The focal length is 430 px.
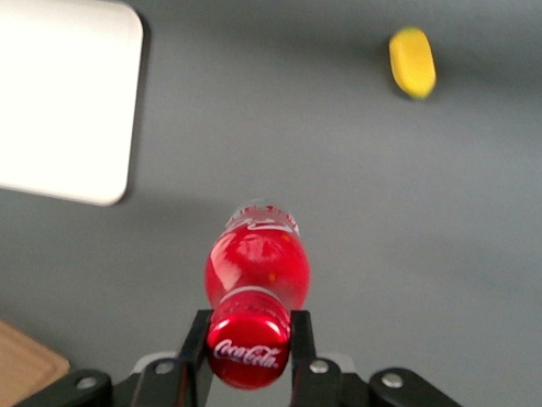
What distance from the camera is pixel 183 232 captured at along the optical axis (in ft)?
1.970

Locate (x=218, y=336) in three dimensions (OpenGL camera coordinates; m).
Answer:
(-0.016, -0.040, -0.128)

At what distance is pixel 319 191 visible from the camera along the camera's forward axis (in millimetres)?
582

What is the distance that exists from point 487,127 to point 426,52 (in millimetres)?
142

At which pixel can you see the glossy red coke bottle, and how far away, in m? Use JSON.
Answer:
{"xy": [256, 266], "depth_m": 0.169}

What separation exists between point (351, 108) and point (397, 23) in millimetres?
122

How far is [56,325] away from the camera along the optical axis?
0.637m

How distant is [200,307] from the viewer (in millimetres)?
621

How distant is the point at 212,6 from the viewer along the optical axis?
0.541 metres

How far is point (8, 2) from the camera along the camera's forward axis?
21.61 inches

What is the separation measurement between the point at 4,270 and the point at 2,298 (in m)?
0.046

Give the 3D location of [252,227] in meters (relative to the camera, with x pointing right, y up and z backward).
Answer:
(-0.008, -0.010, -0.190)

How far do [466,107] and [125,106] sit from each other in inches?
17.93

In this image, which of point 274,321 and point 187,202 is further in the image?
point 187,202

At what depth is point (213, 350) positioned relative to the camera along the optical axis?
129 mm

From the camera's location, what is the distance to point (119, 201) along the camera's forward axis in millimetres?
595

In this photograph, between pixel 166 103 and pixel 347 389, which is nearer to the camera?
pixel 347 389

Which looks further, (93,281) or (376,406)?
(93,281)
